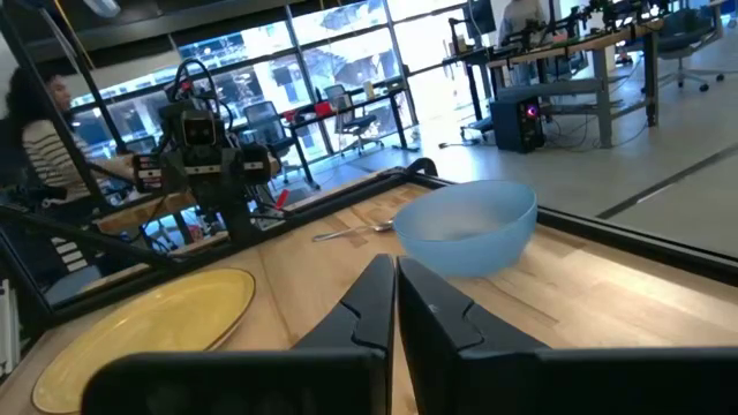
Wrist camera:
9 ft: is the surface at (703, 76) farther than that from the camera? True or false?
True.

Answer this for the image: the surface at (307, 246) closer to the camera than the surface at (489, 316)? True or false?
False.

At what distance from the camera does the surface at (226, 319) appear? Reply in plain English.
It's about 1.6 ft away.

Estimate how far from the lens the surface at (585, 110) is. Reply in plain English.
10.8 ft, roughly.

